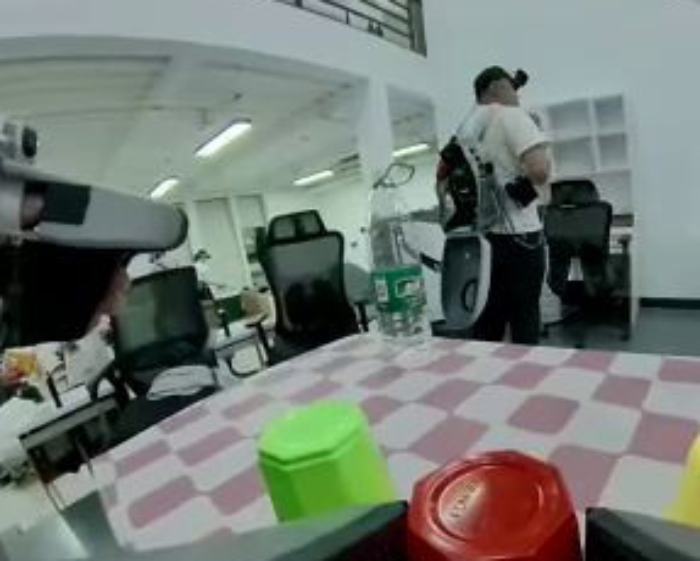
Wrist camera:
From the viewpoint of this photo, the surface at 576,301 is 2.03 m away.
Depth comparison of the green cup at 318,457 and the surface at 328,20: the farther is the surface at 328,20.
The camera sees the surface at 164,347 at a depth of 1.75 m.
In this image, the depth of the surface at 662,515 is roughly 0.16 m.
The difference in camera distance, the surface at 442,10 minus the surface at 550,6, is 0.78 m.
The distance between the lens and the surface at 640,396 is 0.31 m.
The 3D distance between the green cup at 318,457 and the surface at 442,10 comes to 4.14 m.
